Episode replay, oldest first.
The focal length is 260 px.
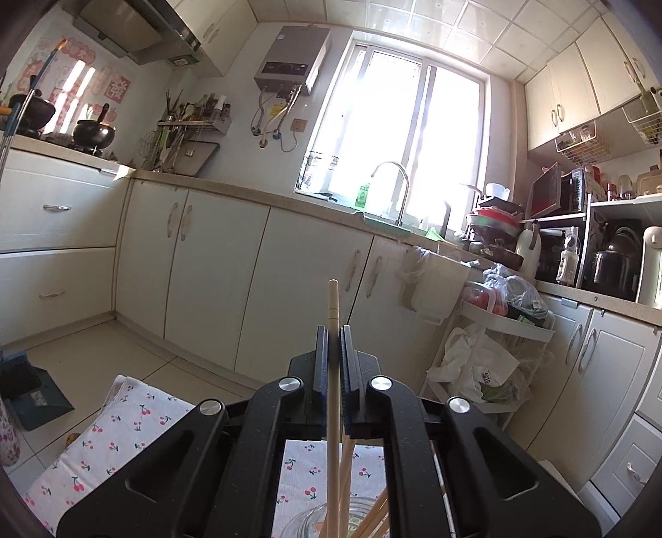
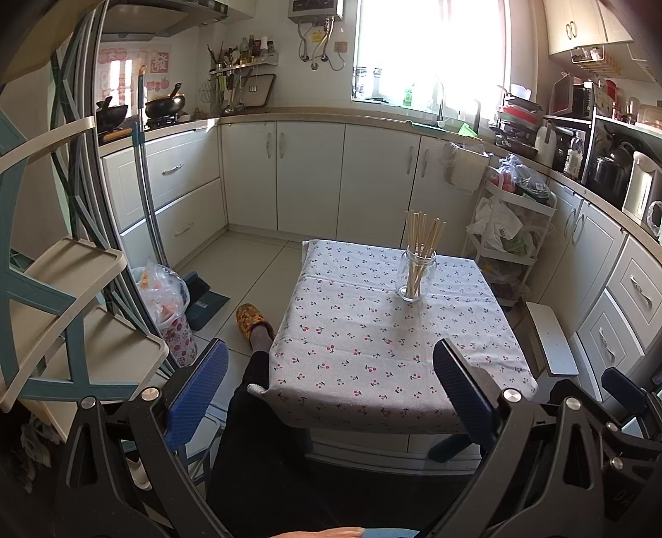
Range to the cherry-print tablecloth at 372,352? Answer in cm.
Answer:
44.4 centimetres.
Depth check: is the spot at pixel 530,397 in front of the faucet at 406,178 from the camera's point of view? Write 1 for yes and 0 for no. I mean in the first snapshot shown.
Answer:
1
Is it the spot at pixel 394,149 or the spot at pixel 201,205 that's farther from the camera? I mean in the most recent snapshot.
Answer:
The spot at pixel 201,205.
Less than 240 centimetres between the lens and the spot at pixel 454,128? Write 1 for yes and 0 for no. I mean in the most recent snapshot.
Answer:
1
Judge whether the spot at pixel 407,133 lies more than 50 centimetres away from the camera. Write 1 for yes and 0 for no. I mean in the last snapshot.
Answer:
1
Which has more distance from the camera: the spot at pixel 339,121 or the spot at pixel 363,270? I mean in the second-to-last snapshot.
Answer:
The spot at pixel 339,121.
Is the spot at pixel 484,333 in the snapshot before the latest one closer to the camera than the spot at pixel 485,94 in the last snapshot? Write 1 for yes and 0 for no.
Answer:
1
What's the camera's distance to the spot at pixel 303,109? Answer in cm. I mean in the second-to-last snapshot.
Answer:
135.3 centimetres.
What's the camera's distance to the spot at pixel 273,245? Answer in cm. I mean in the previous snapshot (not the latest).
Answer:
87.9 centimetres.
